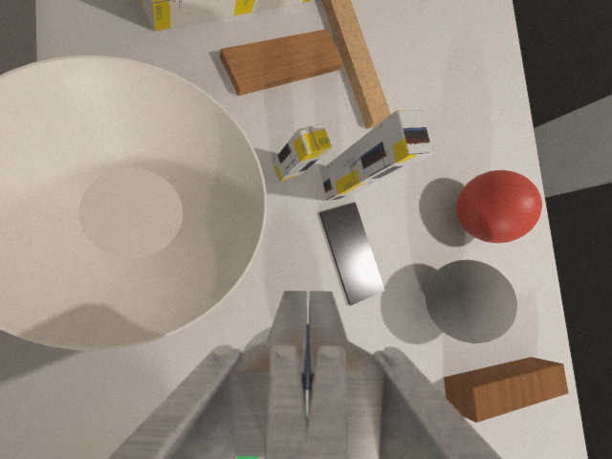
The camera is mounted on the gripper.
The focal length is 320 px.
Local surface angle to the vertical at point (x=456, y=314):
25 degrees
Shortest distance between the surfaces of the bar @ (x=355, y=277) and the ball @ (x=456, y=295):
0.035 m
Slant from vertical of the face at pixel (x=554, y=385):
90 degrees
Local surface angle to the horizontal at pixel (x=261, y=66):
0 degrees
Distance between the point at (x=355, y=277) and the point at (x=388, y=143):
0.117 m
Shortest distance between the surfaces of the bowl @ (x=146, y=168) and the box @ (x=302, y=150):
0.028 m
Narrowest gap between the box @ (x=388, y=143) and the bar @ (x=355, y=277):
0.005 m
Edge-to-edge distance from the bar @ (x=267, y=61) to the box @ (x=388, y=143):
0.078 m
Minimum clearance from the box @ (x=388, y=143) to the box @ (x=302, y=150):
0.019 m
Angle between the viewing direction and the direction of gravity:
24 degrees
